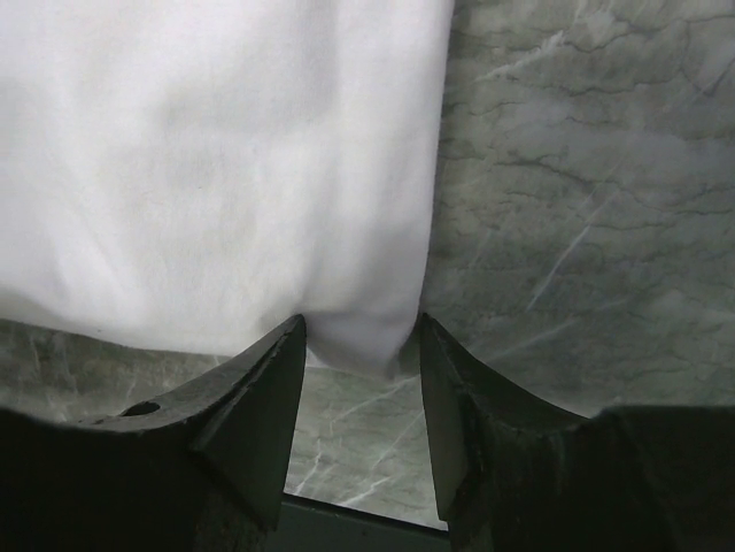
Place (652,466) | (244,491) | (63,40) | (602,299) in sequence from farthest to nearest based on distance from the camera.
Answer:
(602,299), (63,40), (244,491), (652,466)

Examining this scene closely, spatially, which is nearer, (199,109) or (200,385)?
(200,385)

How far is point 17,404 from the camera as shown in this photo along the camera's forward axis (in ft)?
0.682

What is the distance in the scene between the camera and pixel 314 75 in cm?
11.0

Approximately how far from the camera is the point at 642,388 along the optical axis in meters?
0.147

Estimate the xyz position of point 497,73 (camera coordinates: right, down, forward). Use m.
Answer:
(0.030, -0.050, 0.112)

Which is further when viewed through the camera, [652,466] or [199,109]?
[199,109]

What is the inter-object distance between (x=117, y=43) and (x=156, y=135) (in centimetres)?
2.2

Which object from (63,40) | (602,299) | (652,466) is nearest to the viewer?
(652,466)

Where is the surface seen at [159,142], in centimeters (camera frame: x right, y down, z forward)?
(-5.7, -3.5, 11.8)

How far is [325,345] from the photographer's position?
0.154 meters

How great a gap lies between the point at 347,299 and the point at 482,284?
0.043 m

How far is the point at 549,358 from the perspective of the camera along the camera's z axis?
5.82 inches

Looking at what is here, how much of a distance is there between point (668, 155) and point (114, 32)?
5.50 inches

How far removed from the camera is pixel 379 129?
117 millimetres

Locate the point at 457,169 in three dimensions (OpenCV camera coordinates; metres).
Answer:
(0.022, -0.029, 0.124)

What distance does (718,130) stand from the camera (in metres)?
0.109

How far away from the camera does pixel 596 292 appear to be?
134 millimetres

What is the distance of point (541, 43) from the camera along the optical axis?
107mm

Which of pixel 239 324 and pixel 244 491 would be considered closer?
pixel 244 491

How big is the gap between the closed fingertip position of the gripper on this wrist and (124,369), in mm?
107

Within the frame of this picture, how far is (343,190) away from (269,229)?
1.01 inches

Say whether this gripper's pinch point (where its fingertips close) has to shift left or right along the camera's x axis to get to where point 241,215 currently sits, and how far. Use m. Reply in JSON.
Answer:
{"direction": "left", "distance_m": 0.034}

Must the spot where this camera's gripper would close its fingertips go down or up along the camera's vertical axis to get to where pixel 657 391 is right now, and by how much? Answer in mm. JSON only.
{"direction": "down", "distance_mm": 20}

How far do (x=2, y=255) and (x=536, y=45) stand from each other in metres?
0.168

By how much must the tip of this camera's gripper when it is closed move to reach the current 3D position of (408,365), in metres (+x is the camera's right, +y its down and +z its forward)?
(0.016, 0.014, 0.010)

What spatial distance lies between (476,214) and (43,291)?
13.8cm
